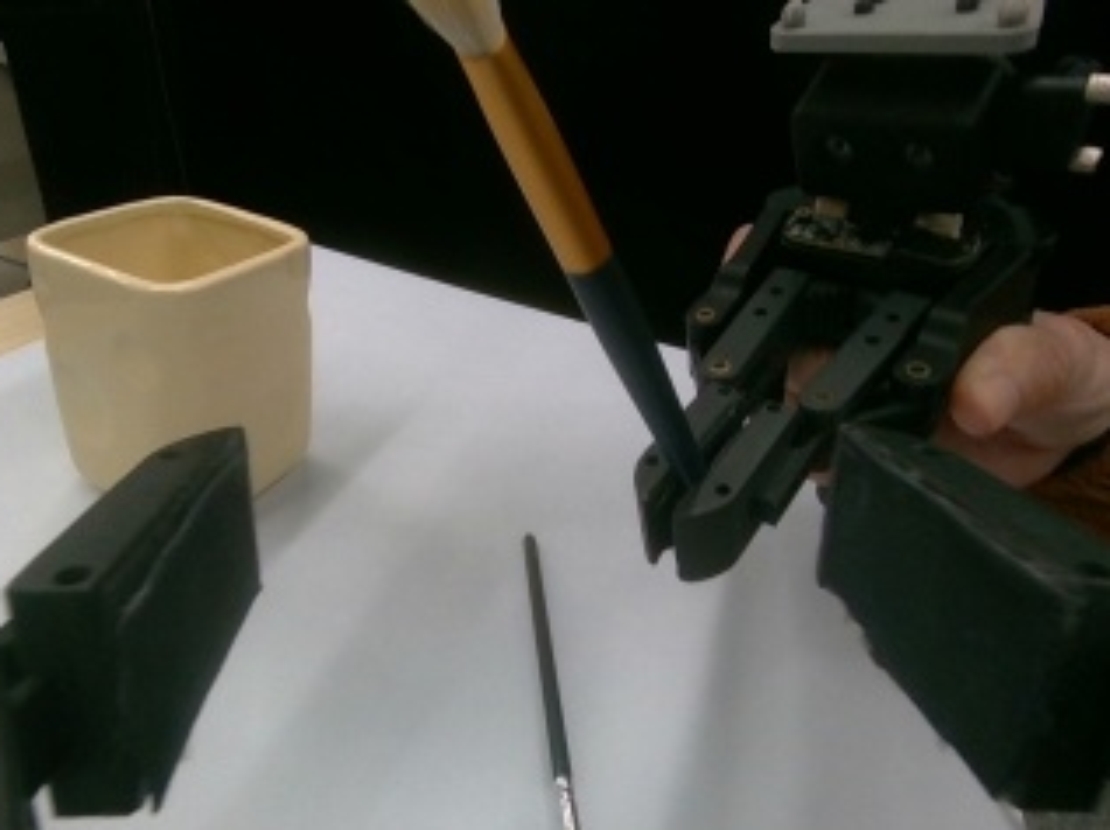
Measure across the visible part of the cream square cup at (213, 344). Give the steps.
Actual size ≈ 9.7 cm
Edges: (47, 344), (309, 344)
Apparent size = 309 - 47 = 262 px
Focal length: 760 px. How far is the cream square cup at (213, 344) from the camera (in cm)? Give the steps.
Distance = focal length · actual size / apparent size = 760 · 9.7 / 262 = 28.1 cm
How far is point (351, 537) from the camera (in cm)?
31.9
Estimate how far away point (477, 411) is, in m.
0.415
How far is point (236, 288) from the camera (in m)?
0.269
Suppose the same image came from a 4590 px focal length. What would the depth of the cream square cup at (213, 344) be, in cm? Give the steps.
Distance = focal length · actual size / apparent size = 4590 · 9.7 / 262 = 169.9 cm
